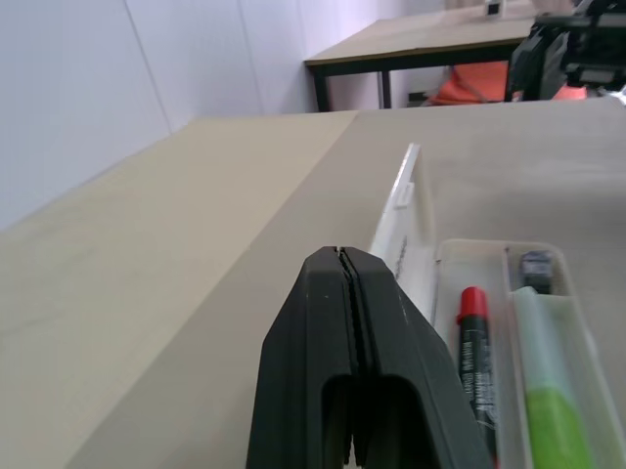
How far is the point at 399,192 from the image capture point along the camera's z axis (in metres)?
0.201

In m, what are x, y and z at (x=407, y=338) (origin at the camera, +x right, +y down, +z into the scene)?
(0.016, 0.017, 0.063)

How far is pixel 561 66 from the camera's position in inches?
10.62

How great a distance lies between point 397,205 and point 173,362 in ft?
0.635

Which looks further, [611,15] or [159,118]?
[159,118]

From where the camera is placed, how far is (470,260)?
0.295 meters

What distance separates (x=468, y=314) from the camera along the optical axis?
234 mm

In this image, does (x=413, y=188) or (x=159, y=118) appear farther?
(x=159, y=118)

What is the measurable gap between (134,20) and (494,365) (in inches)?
31.26

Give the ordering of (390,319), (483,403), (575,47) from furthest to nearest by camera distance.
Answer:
1. (575,47)
2. (483,403)
3. (390,319)

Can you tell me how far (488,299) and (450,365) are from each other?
218 millimetres

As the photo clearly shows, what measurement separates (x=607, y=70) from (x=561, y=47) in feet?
0.113

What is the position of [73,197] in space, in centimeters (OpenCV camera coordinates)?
(-37.8, -6.1, 60.6)

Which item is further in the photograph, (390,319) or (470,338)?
(470,338)

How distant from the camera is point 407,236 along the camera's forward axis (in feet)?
0.684

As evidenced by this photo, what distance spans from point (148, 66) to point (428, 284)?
712 mm

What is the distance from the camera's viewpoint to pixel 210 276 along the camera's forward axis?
1.159 feet

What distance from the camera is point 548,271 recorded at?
0.853ft

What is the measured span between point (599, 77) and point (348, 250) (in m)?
0.285

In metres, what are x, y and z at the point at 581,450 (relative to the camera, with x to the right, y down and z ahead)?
(0.116, 0.093, 0.164)

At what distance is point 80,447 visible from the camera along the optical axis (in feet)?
0.745

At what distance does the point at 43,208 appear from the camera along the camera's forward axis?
23.00 inches

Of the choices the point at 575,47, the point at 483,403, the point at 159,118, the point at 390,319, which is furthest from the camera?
the point at 159,118
